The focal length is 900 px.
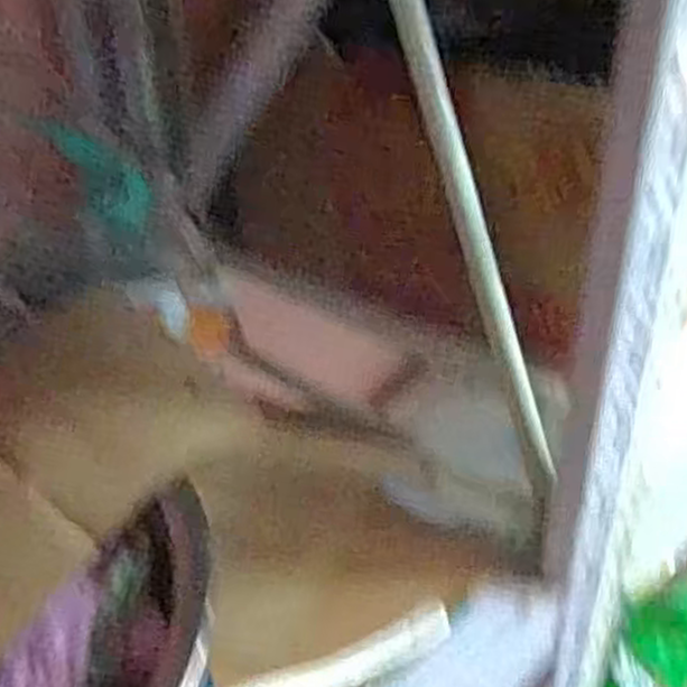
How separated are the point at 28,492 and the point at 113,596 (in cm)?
7.6

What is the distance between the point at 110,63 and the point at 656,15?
458mm

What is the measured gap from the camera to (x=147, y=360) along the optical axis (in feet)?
1.701

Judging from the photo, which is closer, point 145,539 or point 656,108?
point 656,108

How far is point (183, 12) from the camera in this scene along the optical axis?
0.740m

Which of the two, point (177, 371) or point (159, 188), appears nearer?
point (177, 371)

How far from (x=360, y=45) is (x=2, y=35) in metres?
0.254

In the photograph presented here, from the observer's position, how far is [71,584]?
43.7cm

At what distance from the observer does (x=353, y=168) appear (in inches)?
26.85

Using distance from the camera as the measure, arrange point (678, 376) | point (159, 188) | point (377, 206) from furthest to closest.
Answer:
point (678, 376)
point (159, 188)
point (377, 206)

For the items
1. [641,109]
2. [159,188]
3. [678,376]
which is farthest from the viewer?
[678,376]

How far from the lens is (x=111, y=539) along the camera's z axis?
1.461 ft

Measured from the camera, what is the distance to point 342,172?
684 mm

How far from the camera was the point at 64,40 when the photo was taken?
2.265ft

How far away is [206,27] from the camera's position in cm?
75.5

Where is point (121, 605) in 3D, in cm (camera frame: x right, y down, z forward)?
(-10.7, 12.7, 43.3)

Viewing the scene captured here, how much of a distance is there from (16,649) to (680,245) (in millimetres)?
390

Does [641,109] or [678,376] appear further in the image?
[678,376]

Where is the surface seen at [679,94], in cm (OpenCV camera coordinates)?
(15.5, -11.4, 41.0)

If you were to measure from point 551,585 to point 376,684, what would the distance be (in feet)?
0.447

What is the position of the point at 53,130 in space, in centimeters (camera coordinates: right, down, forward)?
(-21.6, -15.8, 70.1)

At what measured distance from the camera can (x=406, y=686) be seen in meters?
0.487

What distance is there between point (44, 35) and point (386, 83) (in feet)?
0.823
